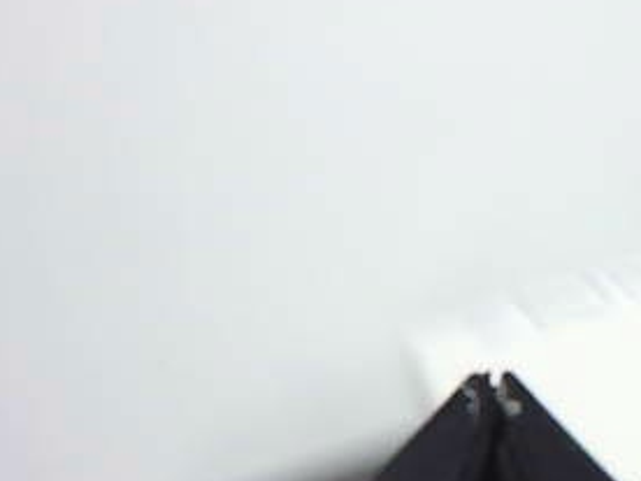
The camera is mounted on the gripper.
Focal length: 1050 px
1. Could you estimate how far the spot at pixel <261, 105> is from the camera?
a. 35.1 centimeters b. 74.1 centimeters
b
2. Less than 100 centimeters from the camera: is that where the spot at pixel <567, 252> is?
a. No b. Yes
b
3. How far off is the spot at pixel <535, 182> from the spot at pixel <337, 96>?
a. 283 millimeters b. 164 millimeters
b
